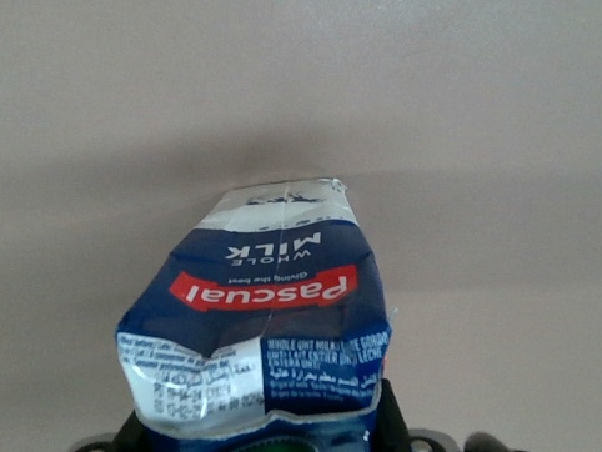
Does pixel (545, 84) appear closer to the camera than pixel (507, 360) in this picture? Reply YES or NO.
YES
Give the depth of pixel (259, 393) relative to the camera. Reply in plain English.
I'd say 11.3 cm.
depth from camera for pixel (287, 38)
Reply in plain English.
About 27.5 cm from the camera.
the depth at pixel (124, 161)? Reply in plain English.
Maybe 30.1 cm.
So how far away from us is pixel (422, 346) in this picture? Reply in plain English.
Depth: 33.7 cm.
